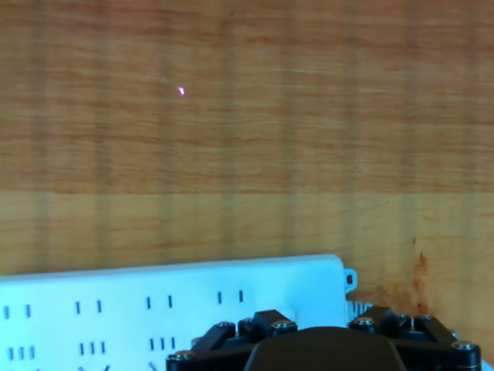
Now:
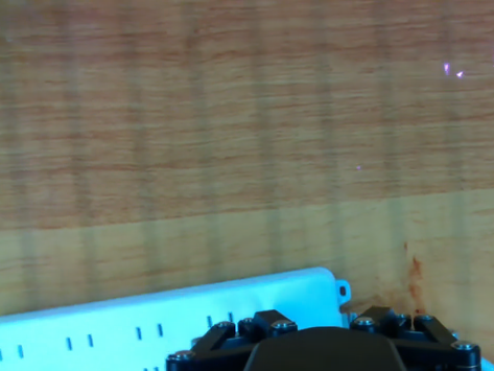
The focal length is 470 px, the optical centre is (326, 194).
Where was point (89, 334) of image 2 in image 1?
[98, 300]
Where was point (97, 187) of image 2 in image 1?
[118, 156]
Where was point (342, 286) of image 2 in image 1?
[349, 275]
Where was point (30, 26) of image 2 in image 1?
out of view
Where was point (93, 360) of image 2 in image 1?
[101, 326]
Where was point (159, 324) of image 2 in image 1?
[169, 295]
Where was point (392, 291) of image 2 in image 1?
[396, 283]
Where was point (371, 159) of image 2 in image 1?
[389, 154]
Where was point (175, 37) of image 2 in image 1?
[210, 16]
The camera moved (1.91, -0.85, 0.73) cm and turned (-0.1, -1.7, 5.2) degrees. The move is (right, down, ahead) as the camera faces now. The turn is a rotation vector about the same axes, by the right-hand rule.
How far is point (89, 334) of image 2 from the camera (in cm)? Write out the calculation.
Match in image 1: (98, 300)
Lens distortion: small
Corrected for the turn = (98, 300) rotated by (0.1, 1.7, -5.2) degrees = (125, 317)
Parallax in x = 125 - 89 = 36 px
Pixels from centre = 125 - 326 = -201 px
Depth = (focal length × move right - pixels from centre × move ahead) / parallax = (470 × 1.91 - (-201) × 0.73) / 36 = (897.7 - (-146.73)) / 36 = 1044.43 / 36 = 29.0 cm
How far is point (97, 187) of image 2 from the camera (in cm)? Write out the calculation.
Match in image 1: (118, 156)
Lens distortion: small
Corrected for the turn = (118, 156) rotated by (0.1, 1.7, -5.2) degrees = (132, 174)
Parallax in x = 132 - 97 = 35 px
Pixels from centre = 132 - 326 = -194 px
Depth = (focal length × move right - pixels from centre × move ahead) / parallax = (470 × 1.91 - (-194) × 0.73) / 35 = (897.7 - (-141.62)) / 35 = 1039.32 / 35 = 29.7 cm
